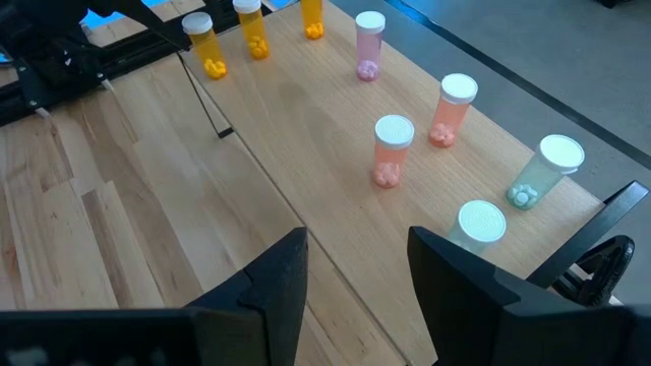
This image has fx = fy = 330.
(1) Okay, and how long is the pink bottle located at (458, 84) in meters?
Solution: About 0.064 m, I think.
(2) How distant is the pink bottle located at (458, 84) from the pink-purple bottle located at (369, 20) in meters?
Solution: Straight line: 0.104 m.
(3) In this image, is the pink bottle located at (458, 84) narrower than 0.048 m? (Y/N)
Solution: Y
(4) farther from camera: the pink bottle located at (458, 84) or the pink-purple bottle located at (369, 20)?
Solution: The pink-purple bottle is deeper.
